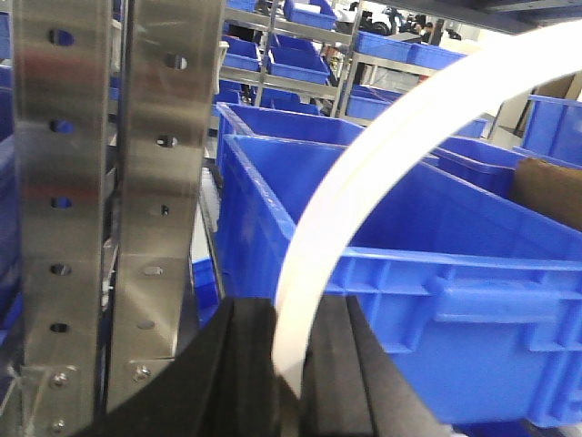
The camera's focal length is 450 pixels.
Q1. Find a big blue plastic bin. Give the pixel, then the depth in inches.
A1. <437, 273>, 13.1 inches

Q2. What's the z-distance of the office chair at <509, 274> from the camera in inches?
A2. not found

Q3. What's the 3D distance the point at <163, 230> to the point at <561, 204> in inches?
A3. 25.9 inches

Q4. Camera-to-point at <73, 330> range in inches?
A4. 13.2 inches

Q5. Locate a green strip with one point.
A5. not visible

